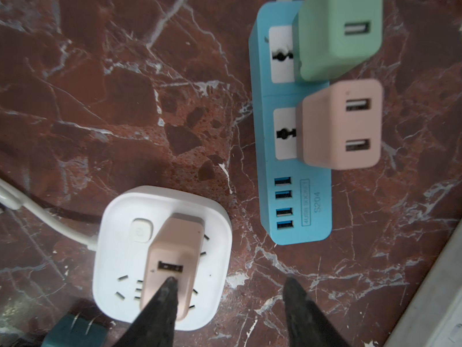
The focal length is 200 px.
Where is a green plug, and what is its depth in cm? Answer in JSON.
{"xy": [336, 27], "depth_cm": 9.0}
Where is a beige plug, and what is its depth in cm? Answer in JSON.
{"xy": [338, 113], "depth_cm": 9.4}
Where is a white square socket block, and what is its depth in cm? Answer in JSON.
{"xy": [280, 34], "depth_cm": 13.1}
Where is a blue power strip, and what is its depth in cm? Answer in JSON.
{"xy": [294, 184], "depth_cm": 14.5}
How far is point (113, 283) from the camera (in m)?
0.147
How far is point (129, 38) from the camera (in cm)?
15.5
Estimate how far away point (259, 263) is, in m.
0.184
